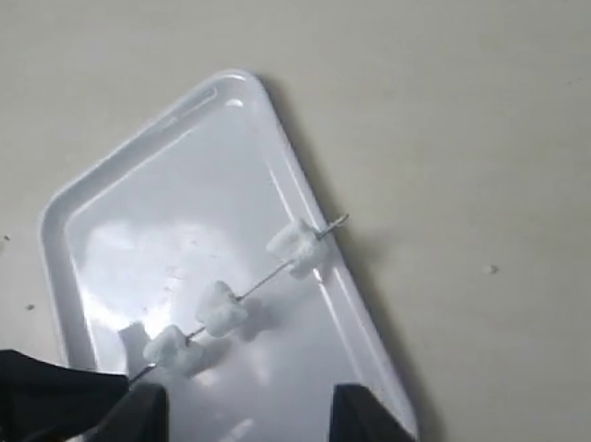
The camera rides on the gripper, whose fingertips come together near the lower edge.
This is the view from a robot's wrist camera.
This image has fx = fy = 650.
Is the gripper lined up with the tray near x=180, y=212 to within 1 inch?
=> no
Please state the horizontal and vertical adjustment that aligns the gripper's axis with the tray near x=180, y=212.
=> left 1.6 inches, then down 1.7 inches
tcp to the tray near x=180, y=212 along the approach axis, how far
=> 11.4 inches
